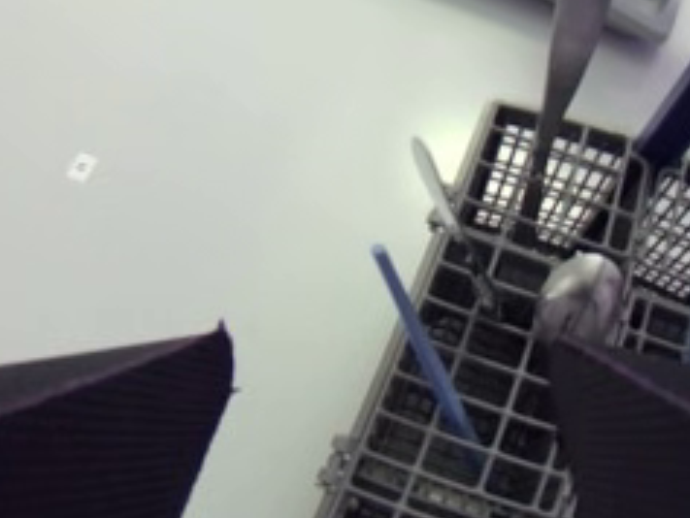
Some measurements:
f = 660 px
- Note to self: check how much farther point <202, 324> is from the camera than point <577, 318>. Report lengths in inches. Tell me briefly.
- With point <577, 318> set to zero depth, point <202, 324> sits at 5.7 inches.
- What depth does the camera see point <679, 1> at? Report lengths in inches. Tell me briefly.
- Point <679, 1> is at a depth of 15.6 inches.
- Which object lies further away from the lens, point <633, 379> or point <144, 120>? Tell me briefly.
- Given point <633, 379> and point <144, 120>, the farther one from the lens is point <144, 120>.
- I'd like the distance from the camera to point <461, 275>. Report lengths in inches. Tell me briefly.
- From the lens, point <461, 275> is about 9.2 inches away.
- Could you estimate how far point <304, 65> is from the camera? Report lengths in inches. Tell me briefly.
- Point <304, 65> appears at a camera distance of 16.3 inches.
- How much distance lies between point <304, 65> and point <577, 318>, point to point? Report lengths in inches. Tell me briefly.
- Taking depth into account, point <304, 65> and point <577, 318> are 10.8 inches apart.
